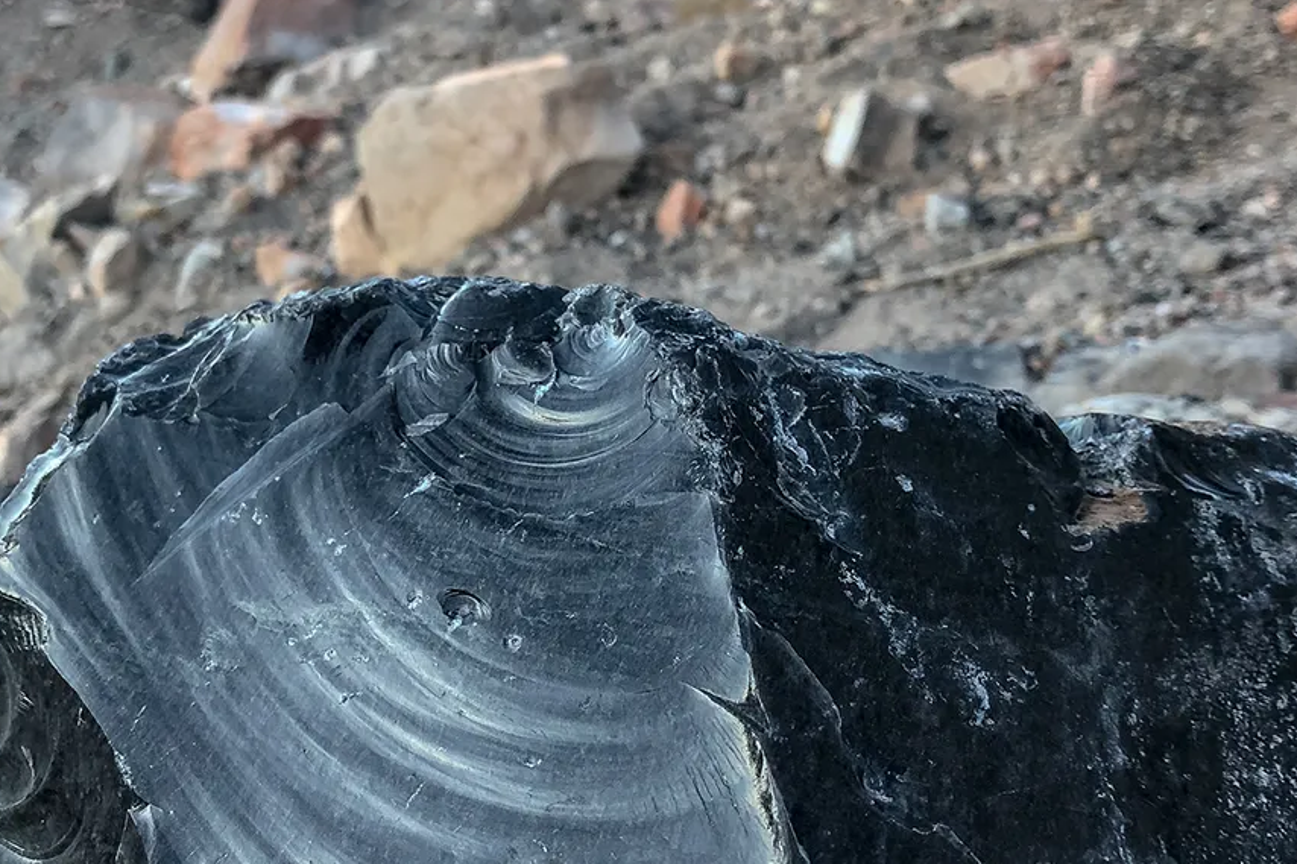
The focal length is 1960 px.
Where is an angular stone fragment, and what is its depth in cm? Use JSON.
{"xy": [489, 155], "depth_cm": 79.9}
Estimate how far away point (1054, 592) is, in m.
0.459
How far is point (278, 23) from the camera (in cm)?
101.7
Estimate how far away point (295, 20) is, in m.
1.021
